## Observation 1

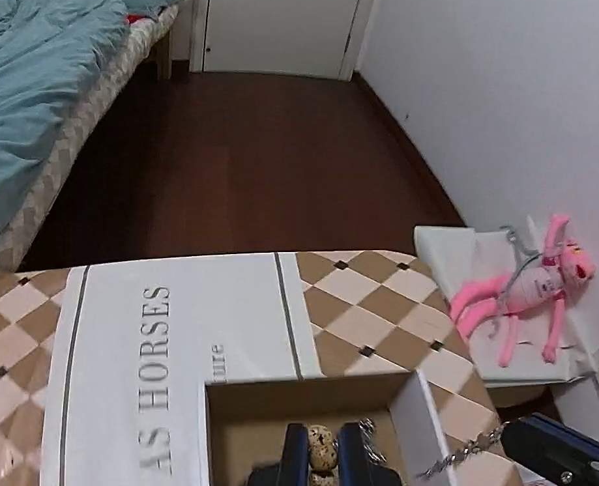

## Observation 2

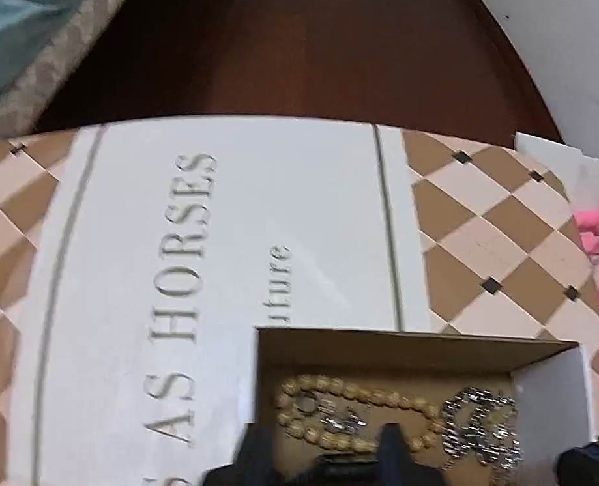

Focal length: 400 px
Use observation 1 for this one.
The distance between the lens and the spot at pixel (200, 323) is 38.4 centimetres.
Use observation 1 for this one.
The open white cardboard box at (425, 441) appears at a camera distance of 27.5 centimetres.
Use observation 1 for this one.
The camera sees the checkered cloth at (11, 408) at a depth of 27.9 centimetres.
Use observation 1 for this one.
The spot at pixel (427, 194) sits 145.7 centimetres from the camera.
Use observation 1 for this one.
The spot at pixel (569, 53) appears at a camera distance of 74.0 centimetres.
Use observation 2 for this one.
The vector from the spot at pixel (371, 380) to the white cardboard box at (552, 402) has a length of 10.9 centimetres.
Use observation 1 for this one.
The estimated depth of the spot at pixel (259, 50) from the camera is 205.9 centimetres.
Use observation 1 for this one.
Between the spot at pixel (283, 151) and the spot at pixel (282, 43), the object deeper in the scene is the spot at pixel (282, 43).
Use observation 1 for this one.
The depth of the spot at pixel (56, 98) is 57.2 centimetres.
